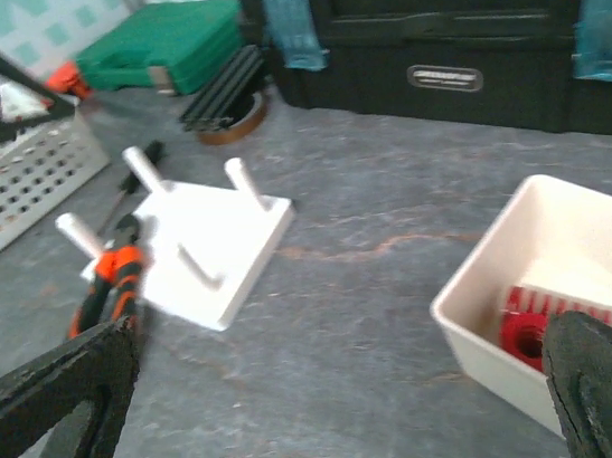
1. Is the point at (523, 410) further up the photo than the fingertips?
no
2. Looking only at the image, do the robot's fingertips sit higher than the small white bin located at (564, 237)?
no
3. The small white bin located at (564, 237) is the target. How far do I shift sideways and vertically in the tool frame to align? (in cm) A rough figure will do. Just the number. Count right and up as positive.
+14, -7
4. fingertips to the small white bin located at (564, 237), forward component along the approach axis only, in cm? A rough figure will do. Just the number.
15
